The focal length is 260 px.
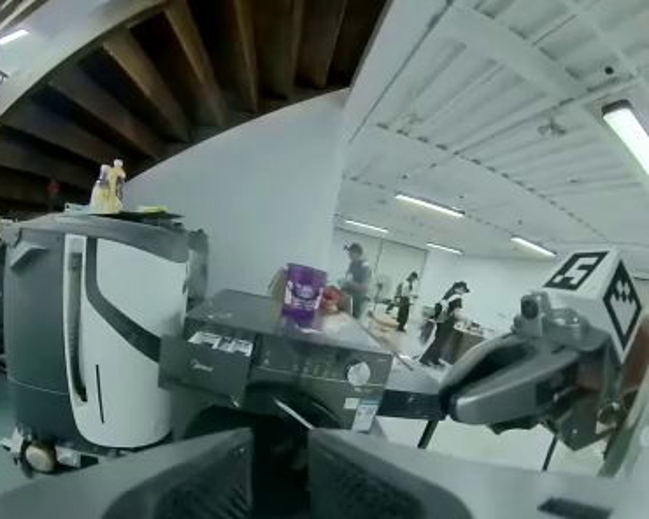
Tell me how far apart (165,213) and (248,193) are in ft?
4.079

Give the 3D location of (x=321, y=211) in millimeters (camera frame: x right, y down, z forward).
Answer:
(-18, -411, 2258)

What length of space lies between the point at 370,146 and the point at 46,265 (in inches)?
141.28

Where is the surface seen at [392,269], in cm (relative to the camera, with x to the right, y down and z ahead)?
(154.0, 20.4, 604.2)

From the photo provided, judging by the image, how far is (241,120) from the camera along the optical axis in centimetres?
203.4

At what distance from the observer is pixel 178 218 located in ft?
3.218

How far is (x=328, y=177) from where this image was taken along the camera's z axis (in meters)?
2.272

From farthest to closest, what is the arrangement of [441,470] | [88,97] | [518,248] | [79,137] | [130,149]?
[518,248] > [130,149] > [79,137] > [88,97] > [441,470]

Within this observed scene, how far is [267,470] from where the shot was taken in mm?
632

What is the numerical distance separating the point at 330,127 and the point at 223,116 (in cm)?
90.5

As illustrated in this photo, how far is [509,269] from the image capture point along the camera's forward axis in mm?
5489

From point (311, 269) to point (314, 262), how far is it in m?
1.242

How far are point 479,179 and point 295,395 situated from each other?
387.1cm

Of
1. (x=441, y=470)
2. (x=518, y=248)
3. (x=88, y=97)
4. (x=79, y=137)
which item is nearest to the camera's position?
(x=441, y=470)

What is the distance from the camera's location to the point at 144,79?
1.118 metres

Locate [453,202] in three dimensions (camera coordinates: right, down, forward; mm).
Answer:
(2265, -1025, 4550)

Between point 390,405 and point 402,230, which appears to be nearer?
point 390,405

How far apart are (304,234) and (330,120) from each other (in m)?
1.044

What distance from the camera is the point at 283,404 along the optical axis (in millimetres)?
628

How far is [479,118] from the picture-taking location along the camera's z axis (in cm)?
228.1

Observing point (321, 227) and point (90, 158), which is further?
point (321, 227)

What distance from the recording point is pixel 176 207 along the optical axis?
1947 mm

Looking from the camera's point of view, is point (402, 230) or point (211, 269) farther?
point (402, 230)
